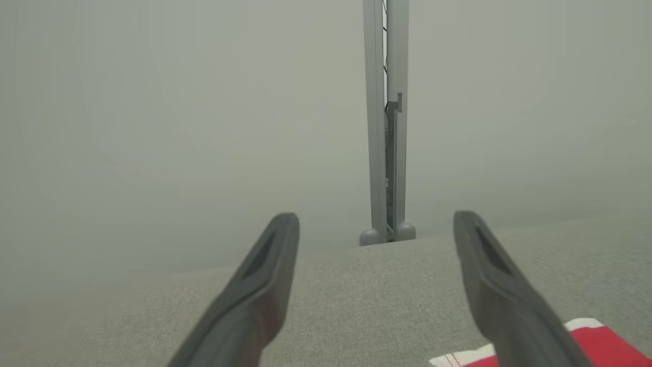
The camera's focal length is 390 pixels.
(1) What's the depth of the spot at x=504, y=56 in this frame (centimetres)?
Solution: approx. 66 cm
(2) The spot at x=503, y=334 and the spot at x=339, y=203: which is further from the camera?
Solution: the spot at x=339, y=203
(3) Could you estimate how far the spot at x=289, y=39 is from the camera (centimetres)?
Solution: approx. 64 cm
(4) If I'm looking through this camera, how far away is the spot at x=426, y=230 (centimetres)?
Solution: approx. 79 cm
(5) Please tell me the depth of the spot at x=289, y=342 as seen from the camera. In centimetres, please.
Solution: approx. 33 cm
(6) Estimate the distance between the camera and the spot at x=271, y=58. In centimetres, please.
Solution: approx. 65 cm
